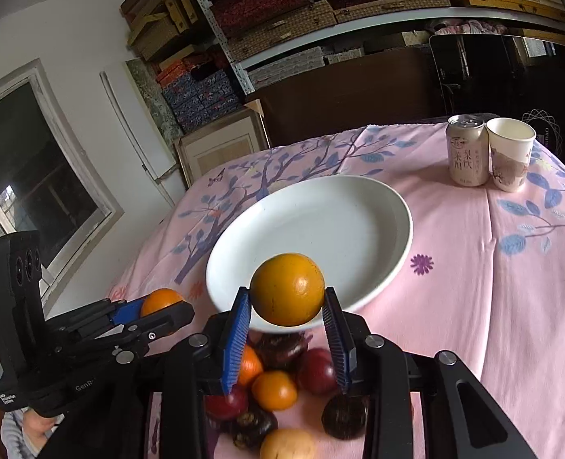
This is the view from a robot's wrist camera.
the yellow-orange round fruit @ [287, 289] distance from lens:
12 centimeters
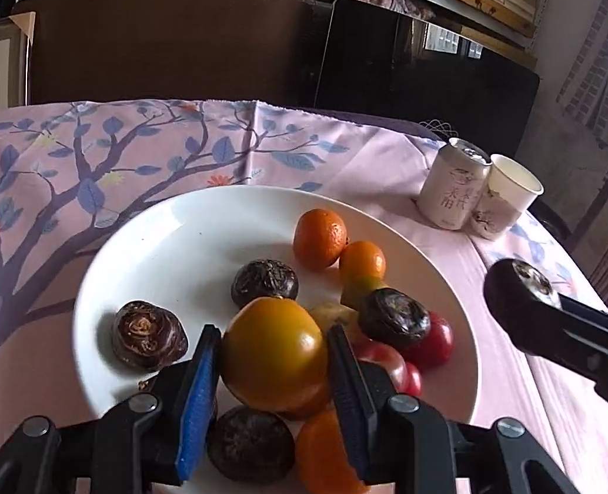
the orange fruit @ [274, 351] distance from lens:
10 centimeters
